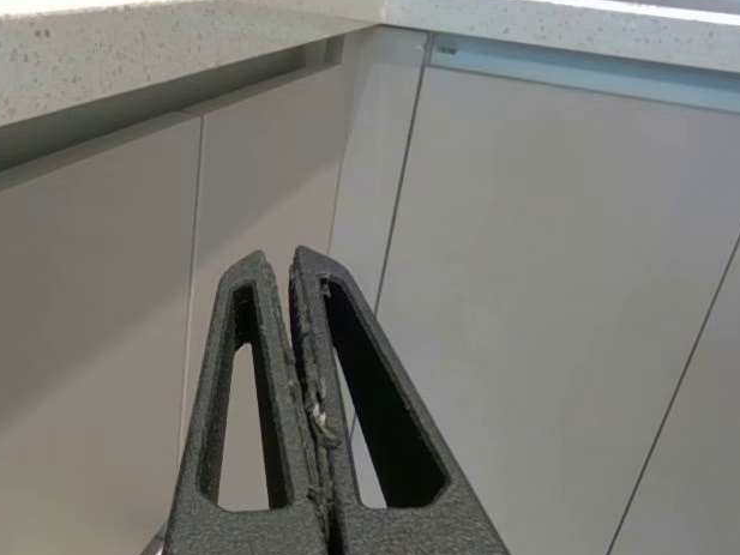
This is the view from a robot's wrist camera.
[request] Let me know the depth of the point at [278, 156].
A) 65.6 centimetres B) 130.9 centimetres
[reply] A) 65.6 centimetres
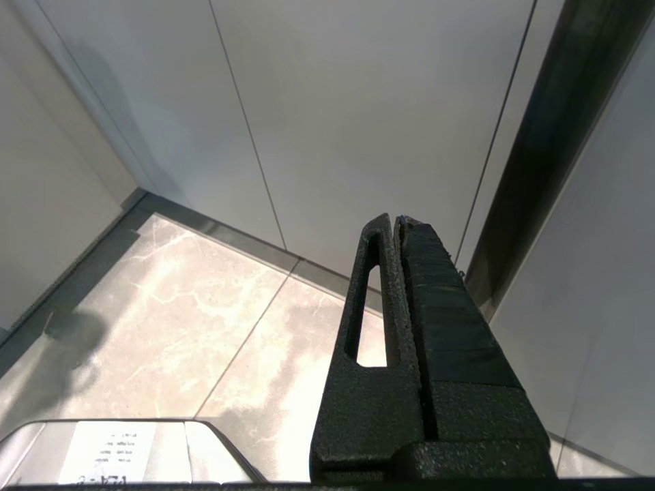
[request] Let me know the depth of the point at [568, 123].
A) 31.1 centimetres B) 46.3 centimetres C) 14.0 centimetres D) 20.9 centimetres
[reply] A) 31.1 centimetres
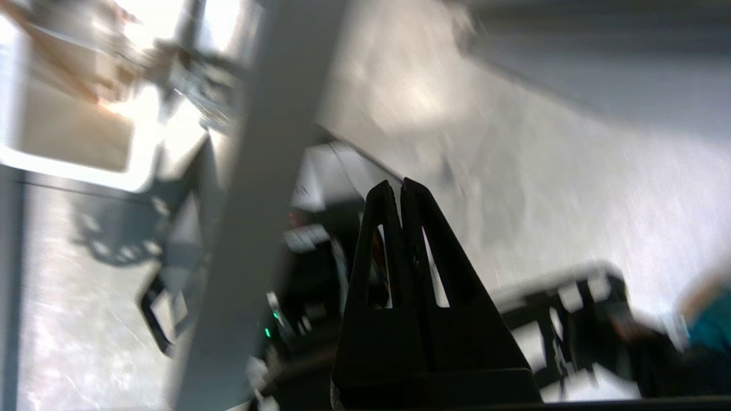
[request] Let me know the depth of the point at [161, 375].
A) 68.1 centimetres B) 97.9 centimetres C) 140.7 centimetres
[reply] B) 97.9 centimetres
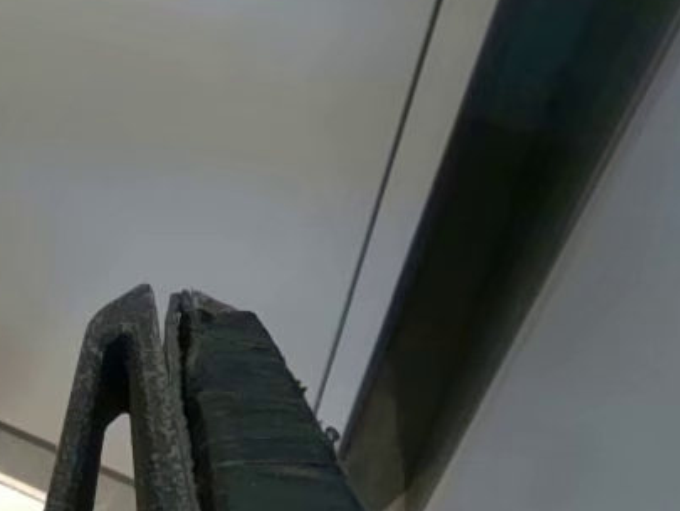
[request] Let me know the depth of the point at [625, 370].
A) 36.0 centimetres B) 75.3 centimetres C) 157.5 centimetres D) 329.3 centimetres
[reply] A) 36.0 centimetres
